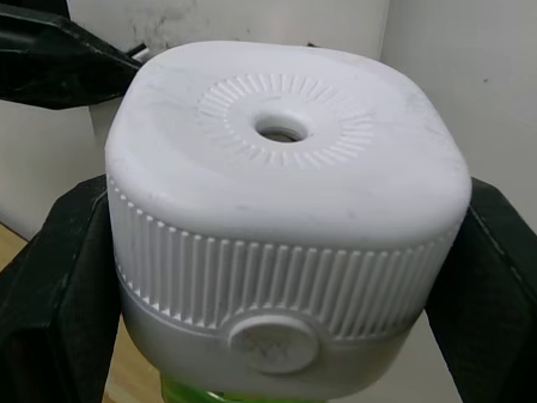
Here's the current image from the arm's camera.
<question>How wide should I open the fingers to get around the heater?</question>
<answer>5.1 centimetres</answer>
<question>Camera distance of the heater?</question>
<answer>6.1 centimetres</answer>
